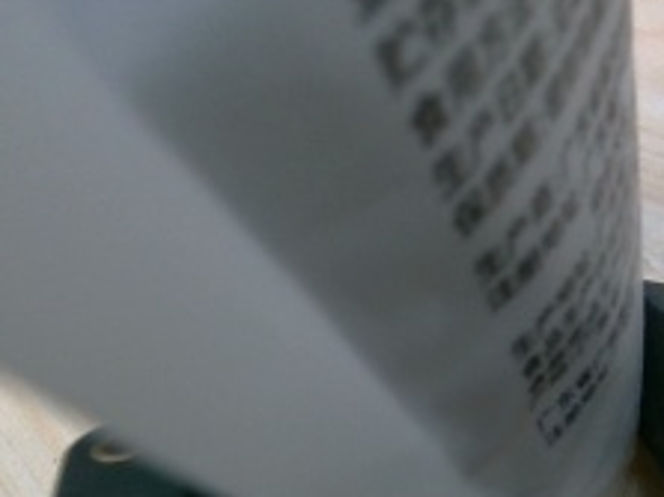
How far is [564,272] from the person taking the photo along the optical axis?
58 mm

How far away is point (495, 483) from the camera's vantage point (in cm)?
6.9

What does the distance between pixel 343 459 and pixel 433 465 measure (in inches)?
0.40

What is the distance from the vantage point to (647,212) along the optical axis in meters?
0.121

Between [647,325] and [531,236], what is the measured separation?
38mm

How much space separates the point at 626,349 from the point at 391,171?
0.044 metres

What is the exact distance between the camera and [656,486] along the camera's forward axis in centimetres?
8.0

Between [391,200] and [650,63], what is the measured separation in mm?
125

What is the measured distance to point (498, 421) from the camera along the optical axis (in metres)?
0.064

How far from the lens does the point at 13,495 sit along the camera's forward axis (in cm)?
14.2

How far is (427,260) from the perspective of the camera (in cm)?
5.1

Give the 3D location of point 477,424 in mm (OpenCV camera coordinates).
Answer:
(15, 18, 63)

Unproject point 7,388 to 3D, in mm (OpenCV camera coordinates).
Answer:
(-77, 34, 164)

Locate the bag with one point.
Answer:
[233,156]

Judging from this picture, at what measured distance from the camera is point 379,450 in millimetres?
61
